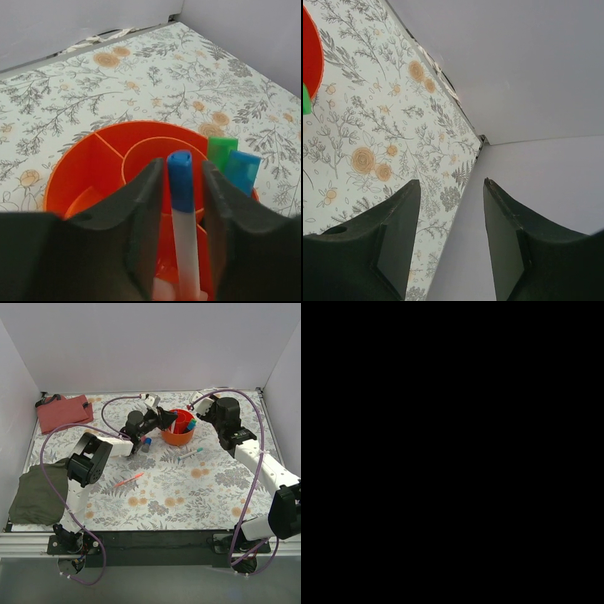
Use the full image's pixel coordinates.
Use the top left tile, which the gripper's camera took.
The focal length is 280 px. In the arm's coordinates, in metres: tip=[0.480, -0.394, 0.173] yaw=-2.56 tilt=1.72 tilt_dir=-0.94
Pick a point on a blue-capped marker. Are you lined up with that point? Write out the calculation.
Blue-capped marker: at (241, 171)
Spot straight below the gripper: (132, 273)
Offset right in the image ≈ 0.055 m
Offset up in the image ≈ 0.037 m
Image right, in the arm's axes = (cos(yaw), sin(yaw)) = (cos(-2.56), sin(-2.56)) = (-0.836, -0.549)
Image up, in the arm's axes = (-sin(yaw), cos(yaw)) = (0.549, -0.836)
Move = offset right · image right + offset up · image up = 0.055 · (-0.836, -0.549) + 0.037 · (0.549, -0.836) = (-0.026, -0.061) m
New position = tip + move = (0.480, -0.394) + (-0.026, -0.061) = (0.454, -0.455) m
Distance to move = √((-0.026)² + (-0.061)²) = 0.066 m
Lined up (within 0.02 m)? 0.066 ≥ 0.02, so no
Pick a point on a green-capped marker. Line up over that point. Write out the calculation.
Green-capped marker: at (220, 152)
Spot straight below the gripper: (132, 273)
Offset right in the image ≈ 0.040 m
Offset up in the image ≈ 0.052 m
Image right, in the arm's axes = (cos(yaw), sin(yaw)) = (cos(-2.56), sin(-2.56)) = (-0.836, -0.549)
Image up, in the arm's axes = (-sin(yaw), cos(yaw)) = (0.549, -0.836)
Move = offset right · image right + offset up · image up = 0.040 · (-0.836, -0.549) + 0.052 · (0.549, -0.836) = (-0.005, -0.065) m
New position = tip + move = (0.480, -0.394) + (-0.005, -0.065) = (0.475, -0.459) m
Distance to move = √((-0.005)² + (-0.065)²) = 0.065 m
Lined up before the move (within 0.02 m)? 0.065 ≥ 0.02, so no
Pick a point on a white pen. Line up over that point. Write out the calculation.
White pen: at (184, 244)
Spot straight below the gripper: (132, 273)
Offset right in the image ≈ 0.009 m
Offset up in the image ≈ -0.031 m, ignoring height (the point only appears above the landing spot because of the viewpoint)
Image right, in the arm's axes = (cos(yaw), sin(yaw)) = (cos(-2.56), sin(-2.56)) = (-0.836, -0.549)
Image up, in the arm's axes = (-sin(yaw), cos(yaw)) = (0.549, -0.836)
Move = offset right · image right + offset up · image up = 0.009 · (-0.836, -0.549) + (-0.031) · (0.549, -0.836) = (-0.025, 0.021) m
New position = tip + move = (0.480, -0.394) + (-0.025, 0.021) = (0.455, -0.373) m
Distance to move = √((-0.025)² + 0.021²) = 0.033 m
Lined up before the move (within 0.02 m)? 0.033 ≥ 0.02, so no
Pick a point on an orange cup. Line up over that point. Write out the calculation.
Orange cup: at (69, 176)
Spot straight below the gripper: (132, 273)
Offset right in the image ≈ -0.065 m
Offset up in the image ≈ 0.031 m
Image right, in the arm's axes = (cos(yaw), sin(yaw)) = (cos(-2.56), sin(-2.56)) = (-0.836, -0.549)
Image up, in the arm's axes = (-sin(yaw), cos(yaw)) = (0.549, -0.836)
Move = offset right · image right + offset up · image up = -0.065 · (-0.836, -0.549) + 0.031 · (0.549, -0.836) = (0.071, 0.010) m
New position = tip + move = (0.480, -0.394) + (0.071, 0.010) = (0.551, -0.384) m
Distance to move = √(0.071² + 0.010²) = 0.072 m
Lined up before the move (within 0.02 m)? 0.072 ≥ 0.02, so no
